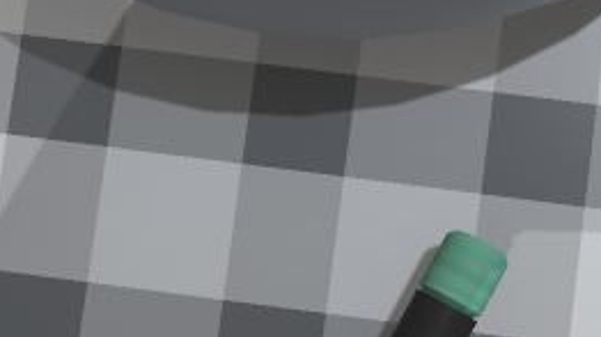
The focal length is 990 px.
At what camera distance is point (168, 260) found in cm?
14.8

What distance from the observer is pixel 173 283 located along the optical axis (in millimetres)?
148

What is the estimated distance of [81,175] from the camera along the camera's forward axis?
0.151 meters

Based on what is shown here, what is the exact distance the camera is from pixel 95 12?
0.505ft
